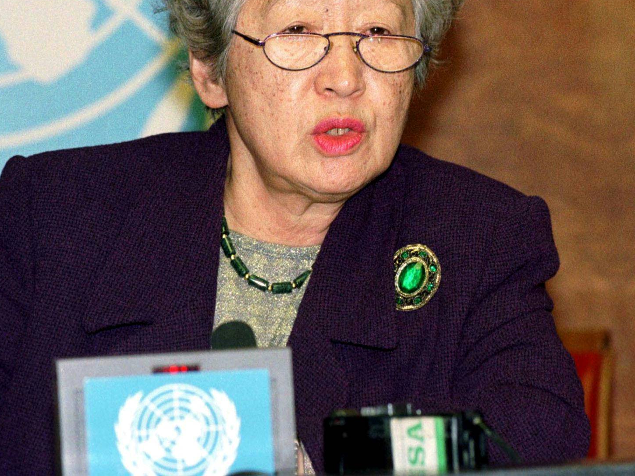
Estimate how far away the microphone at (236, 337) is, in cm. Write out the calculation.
Edge pixels: (210, 337), (255, 335)
Real size across the line of sight: about 3.0 cm
Size in pixels = sqrt((255 - 210)^2 + (337 - 335)^2) = 45 px
Focal length: about 4410 px
Distance from the camera = focal length * real size / size in pixels = 4410 * 3.0 / 45 = 294.0 cm
